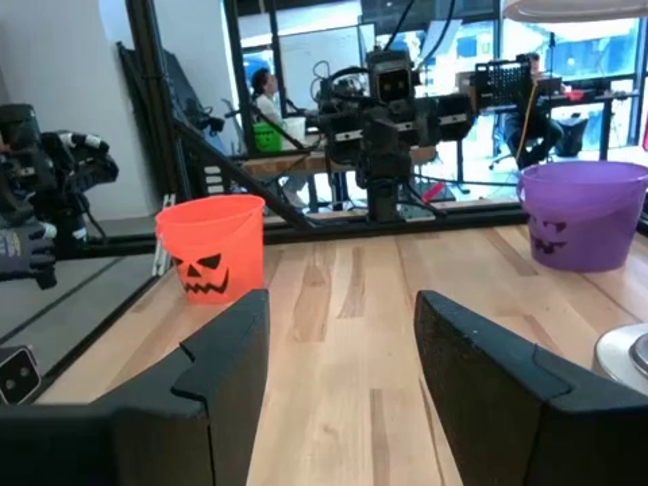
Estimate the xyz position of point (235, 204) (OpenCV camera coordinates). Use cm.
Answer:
(-13.3, -5.7, 65.6)

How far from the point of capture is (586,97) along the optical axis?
407.1cm

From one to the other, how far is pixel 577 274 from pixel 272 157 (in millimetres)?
1603

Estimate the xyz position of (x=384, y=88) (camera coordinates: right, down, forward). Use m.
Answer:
(0.080, -0.206, 0.589)

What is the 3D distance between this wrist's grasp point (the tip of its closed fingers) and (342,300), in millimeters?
431

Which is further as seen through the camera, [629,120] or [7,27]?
[629,120]

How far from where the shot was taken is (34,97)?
3830mm

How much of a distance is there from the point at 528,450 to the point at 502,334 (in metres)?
0.023

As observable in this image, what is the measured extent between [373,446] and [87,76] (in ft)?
14.222

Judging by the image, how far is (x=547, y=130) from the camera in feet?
13.387

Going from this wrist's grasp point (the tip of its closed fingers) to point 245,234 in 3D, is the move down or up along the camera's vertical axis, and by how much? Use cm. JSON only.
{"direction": "up", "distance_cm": 2.9}

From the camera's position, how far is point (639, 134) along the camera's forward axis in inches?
169.88

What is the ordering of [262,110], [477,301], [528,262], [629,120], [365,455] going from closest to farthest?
[365,455] → [477,301] → [528,262] → [262,110] → [629,120]

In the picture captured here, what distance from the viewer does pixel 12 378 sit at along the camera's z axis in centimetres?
38.5

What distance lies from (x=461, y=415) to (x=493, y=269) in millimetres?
532

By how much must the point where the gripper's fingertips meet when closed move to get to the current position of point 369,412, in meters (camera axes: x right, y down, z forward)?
(0.028, 0.115, 0.237)

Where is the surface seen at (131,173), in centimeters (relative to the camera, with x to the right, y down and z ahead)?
(-183.7, -66.3, 414.2)

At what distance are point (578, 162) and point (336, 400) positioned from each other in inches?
19.59

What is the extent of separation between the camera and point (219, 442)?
0.065 metres

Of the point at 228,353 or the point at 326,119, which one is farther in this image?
the point at 326,119

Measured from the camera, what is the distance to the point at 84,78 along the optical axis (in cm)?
376.1

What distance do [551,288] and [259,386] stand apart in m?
0.499

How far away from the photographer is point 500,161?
3.904m

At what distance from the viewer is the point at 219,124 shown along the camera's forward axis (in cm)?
217.8

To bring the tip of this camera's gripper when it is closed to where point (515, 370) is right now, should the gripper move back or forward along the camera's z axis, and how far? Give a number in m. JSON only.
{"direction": "back", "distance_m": 0.041}

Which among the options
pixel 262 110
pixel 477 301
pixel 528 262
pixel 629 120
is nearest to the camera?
pixel 477 301
